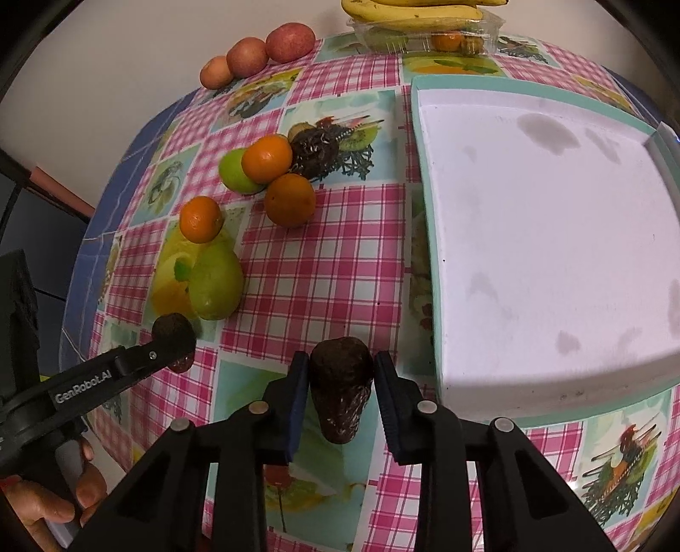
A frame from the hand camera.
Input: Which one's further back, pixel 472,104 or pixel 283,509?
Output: pixel 472,104
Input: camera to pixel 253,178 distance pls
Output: about 159 mm
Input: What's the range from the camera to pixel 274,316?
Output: about 165 mm
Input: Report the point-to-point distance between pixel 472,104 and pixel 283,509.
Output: about 336 mm
